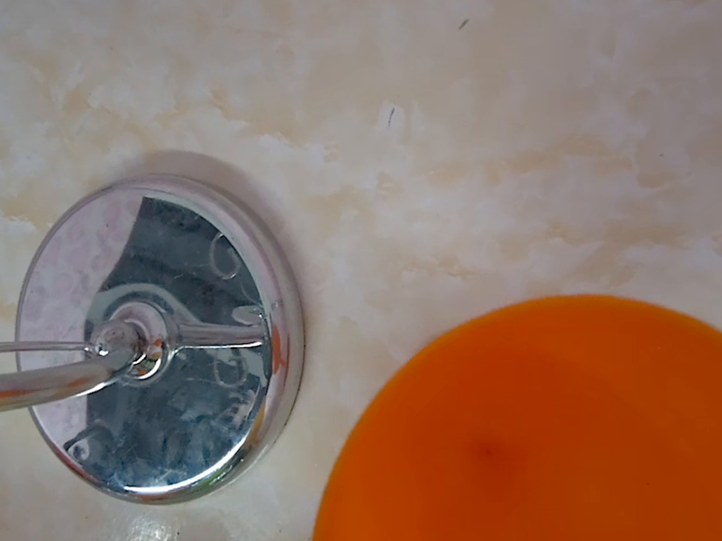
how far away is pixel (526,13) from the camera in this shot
0.251 m
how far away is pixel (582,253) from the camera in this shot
0.244 m
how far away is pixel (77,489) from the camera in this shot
0.300 m
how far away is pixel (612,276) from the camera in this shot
0.241 m
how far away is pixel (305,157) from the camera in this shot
0.274 m
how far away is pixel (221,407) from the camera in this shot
0.261 m
